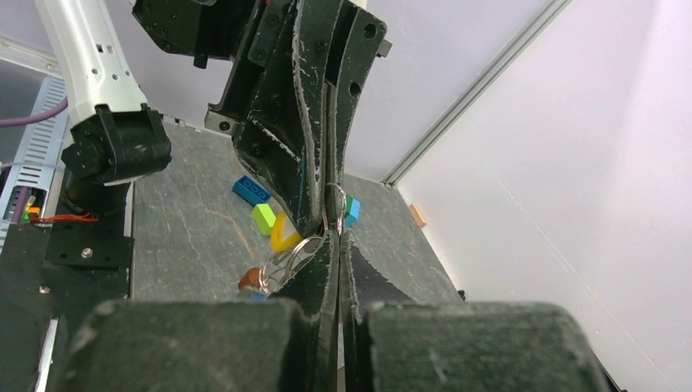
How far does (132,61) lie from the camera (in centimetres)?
62.9

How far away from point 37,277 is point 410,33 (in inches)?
29.60

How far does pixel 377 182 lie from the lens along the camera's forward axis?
1012 mm

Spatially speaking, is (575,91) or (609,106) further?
(575,91)

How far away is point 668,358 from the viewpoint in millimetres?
581

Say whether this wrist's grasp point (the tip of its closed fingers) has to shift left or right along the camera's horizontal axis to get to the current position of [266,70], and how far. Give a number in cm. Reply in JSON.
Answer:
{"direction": "left", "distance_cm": 3.9}

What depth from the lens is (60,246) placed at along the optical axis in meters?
0.38

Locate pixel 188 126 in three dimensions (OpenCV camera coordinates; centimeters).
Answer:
(-32.0, -14.6, 72.3)

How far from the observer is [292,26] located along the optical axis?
0.18 meters

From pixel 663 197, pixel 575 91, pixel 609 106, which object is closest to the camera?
pixel 663 197

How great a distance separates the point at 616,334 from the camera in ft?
2.08

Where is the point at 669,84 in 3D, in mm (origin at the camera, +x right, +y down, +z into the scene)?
(602, -208, 649)

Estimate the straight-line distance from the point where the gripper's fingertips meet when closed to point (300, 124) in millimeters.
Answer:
66

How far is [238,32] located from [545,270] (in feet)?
2.46

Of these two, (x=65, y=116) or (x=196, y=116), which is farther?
(x=196, y=116)

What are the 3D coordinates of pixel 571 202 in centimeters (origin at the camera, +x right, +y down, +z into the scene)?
(47.4, 1.2, 73.0)

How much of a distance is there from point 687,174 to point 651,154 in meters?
0.06

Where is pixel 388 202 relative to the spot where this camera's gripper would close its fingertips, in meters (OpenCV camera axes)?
(0.123, -0.001, 0.810)

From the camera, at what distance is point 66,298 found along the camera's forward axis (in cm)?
35.6

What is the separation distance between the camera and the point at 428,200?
100.7cm

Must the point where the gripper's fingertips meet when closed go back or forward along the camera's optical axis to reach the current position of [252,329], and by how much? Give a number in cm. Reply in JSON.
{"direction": "back", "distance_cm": 11.8}

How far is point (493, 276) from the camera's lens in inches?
32.47

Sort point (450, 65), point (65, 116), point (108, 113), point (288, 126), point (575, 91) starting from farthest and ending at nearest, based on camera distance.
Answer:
point (450, 65), point (575, 91), point (65, 116), point (108, 113), point (288, 126)

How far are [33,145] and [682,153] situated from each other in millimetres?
1011

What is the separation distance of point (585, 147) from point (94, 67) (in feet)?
2.78

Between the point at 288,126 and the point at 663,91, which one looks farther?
the point at 663,91

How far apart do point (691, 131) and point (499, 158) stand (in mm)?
339
